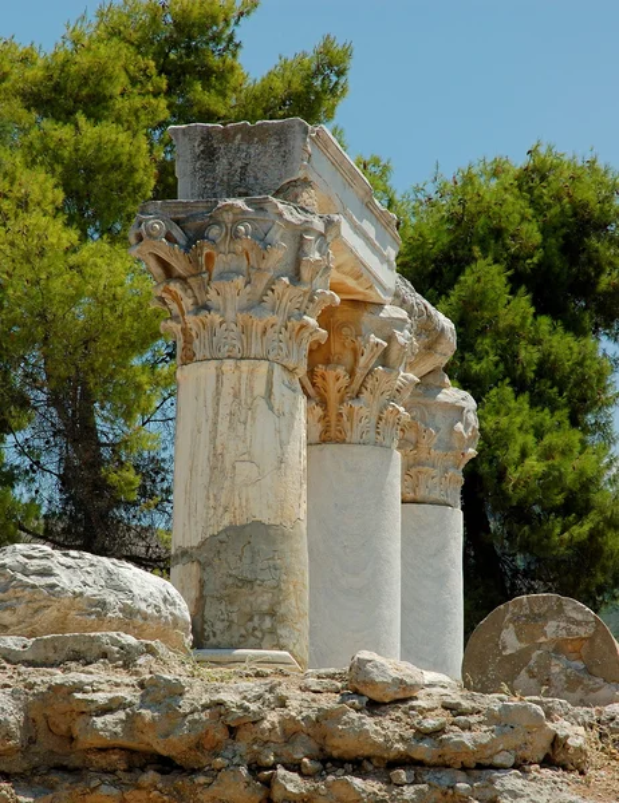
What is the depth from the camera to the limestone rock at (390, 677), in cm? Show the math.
Edges: (349, 666), (423, 688)
Actual size across the line of sight: about 31.9 cm
Size in the image = sqrt((423 - 349)^2 + (688 - 666)^2) = 77 px
Focal length: about 2510 px
Depth = focal length * actual size / size in the image = 2510 * 31.9 / 77 = 1039.9 cm
